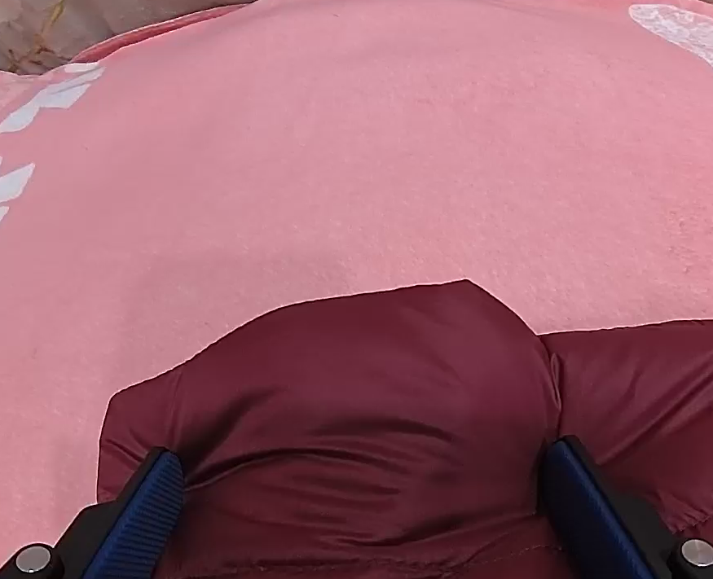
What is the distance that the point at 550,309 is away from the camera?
6.68 inches

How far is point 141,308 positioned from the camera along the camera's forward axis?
0.200m

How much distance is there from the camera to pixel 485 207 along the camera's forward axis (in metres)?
0.209

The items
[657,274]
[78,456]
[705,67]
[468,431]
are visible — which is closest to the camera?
[468,431]

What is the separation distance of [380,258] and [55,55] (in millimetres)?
485

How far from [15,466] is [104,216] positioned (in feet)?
0.485

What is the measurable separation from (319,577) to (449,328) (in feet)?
0.198

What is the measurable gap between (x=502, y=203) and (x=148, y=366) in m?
0.158

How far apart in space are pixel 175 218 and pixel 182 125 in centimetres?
9.0

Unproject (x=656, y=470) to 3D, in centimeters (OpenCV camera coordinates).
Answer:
(7.1, 4.2, 9.9)

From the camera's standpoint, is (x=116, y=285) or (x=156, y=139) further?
(x=156, y=139)

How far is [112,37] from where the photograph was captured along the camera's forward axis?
42.8 cm

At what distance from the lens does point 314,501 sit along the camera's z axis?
0.320 ft

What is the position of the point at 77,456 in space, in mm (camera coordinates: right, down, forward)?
(-97, 57, 149)

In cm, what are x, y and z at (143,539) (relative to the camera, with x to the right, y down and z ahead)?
(-4.2, 4.9, 8.4)

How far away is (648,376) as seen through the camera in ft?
0.357

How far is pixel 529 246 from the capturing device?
192 millimetres

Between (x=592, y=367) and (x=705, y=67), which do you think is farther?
(x=705, y=67)

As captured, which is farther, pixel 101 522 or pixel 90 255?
pixel 90 255

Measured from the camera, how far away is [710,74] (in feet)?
0.908

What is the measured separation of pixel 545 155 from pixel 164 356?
19.1cm

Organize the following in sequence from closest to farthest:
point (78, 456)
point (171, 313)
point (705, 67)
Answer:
point (78, 456) < point (171, 313) < point (705, 67)

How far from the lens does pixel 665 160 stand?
0.699 ft
